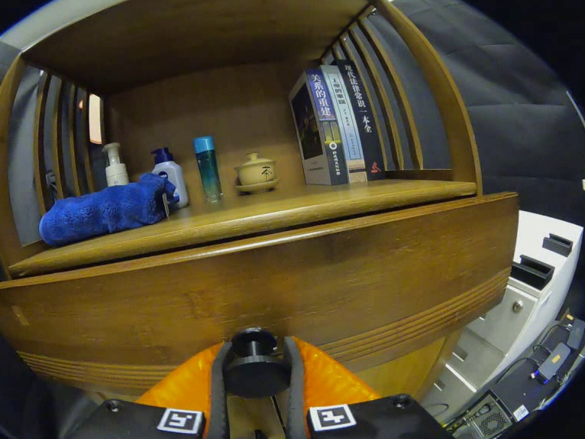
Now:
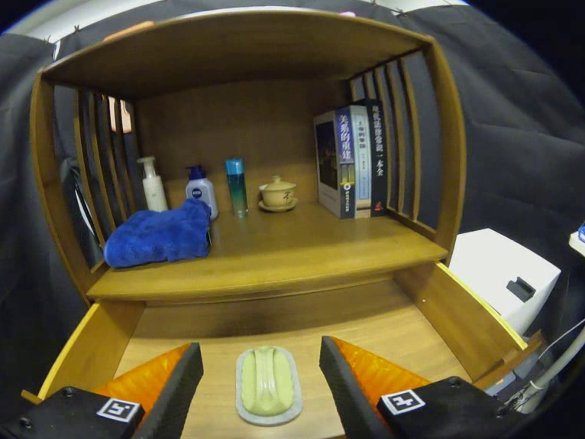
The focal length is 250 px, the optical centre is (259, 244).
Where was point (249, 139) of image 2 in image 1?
[222, 123]
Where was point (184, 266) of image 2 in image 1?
[123, 233]
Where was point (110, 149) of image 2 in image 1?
[71, 132]
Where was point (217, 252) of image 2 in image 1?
[170, 220]
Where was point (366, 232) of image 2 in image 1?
[366, 186]
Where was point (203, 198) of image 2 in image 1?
[169, 179]
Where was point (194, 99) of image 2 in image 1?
[164, 89]
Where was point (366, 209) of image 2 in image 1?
[361, 171]
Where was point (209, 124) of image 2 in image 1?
[179, 111]
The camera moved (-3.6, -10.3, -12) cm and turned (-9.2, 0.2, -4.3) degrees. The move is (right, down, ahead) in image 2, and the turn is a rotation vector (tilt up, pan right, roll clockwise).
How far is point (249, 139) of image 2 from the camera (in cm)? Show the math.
Same point in image 1: (222, 123)
Lens distortion: too large to triangulate
Depth by eye ~ 55.9 cm
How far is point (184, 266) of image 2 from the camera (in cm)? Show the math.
Same point in image 1: (123, 233)
Lens distortion: too large to triangulate
Depth by eye ~ 36.3 cm
